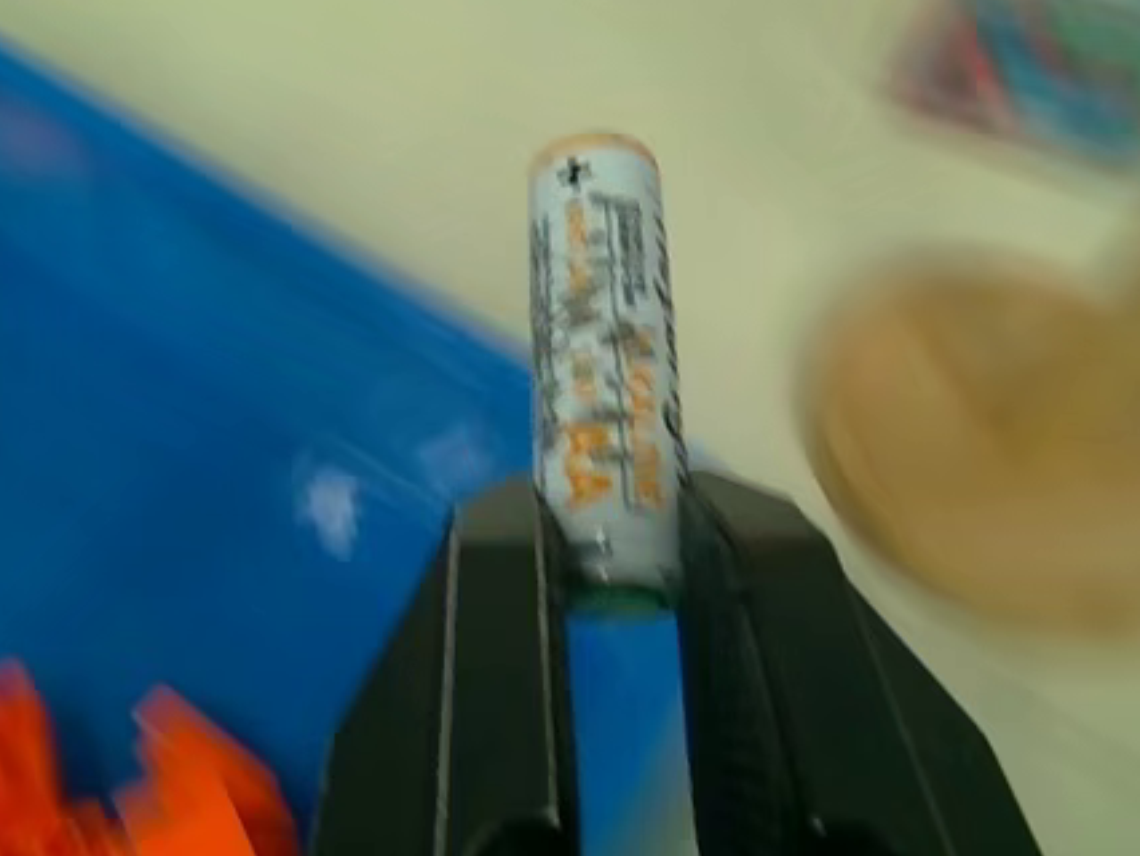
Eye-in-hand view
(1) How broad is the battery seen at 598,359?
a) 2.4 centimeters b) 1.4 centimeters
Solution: b) 1.4 centimeters
